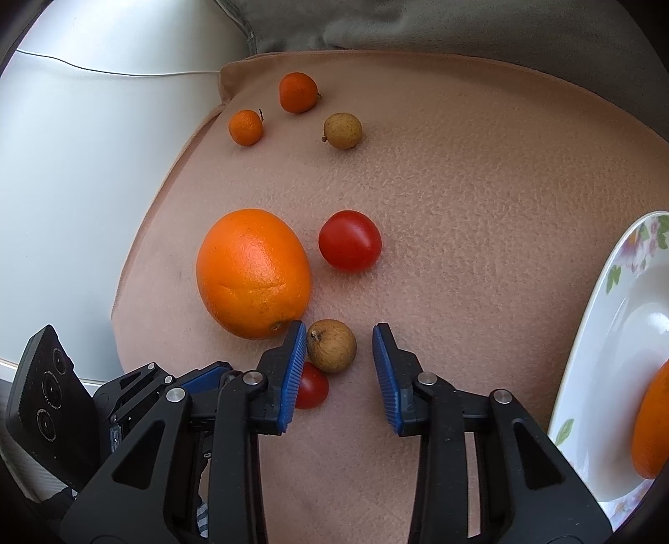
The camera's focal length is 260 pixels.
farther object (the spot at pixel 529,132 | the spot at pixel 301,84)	spot at pixel 301,84
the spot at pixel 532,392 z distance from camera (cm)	8
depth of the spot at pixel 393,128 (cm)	16
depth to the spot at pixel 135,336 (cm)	23
